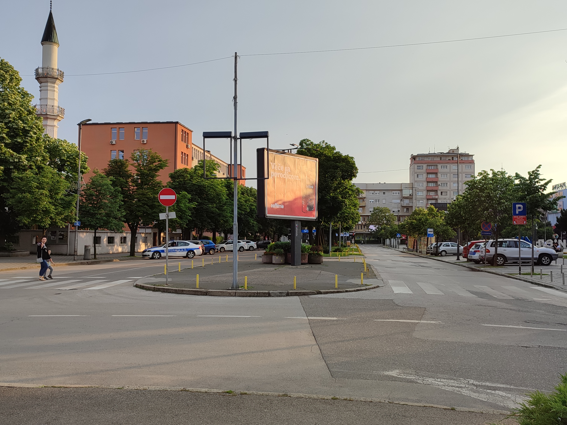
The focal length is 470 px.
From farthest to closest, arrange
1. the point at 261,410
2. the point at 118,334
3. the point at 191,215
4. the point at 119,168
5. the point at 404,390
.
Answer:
the point at 191,215 > the point at 119,168 > the point at 118,334 > the point at 404,390 > the point at 261,410

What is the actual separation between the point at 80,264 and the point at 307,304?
23554mm

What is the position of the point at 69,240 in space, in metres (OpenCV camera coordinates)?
(-20.08, 2.60, 43.81)

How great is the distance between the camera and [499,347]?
737cm

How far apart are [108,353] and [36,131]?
113ft

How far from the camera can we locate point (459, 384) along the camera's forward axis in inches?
214

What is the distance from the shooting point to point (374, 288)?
16.2 m

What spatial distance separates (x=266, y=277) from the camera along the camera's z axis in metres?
19.3

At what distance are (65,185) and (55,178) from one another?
0.76 metres

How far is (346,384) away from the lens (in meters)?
5.36

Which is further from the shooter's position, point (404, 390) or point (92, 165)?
point (92, 165)

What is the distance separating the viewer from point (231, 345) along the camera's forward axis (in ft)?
23.9

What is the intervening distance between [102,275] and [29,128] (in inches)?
771

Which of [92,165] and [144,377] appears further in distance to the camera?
[92,165]

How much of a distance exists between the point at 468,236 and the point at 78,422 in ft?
167

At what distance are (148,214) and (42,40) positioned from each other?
26.4 m

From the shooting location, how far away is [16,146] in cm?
3493

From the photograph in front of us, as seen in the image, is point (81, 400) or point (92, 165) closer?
point (81, 400)

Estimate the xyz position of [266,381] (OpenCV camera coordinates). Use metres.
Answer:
(-0.19, 1.94, 5.43)

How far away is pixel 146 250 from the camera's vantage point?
131 feet

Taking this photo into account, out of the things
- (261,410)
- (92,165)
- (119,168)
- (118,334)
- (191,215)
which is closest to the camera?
(261,410)

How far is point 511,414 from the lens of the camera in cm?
358

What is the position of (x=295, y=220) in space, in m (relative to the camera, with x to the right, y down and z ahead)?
(0.67, 0.45, 27.18)
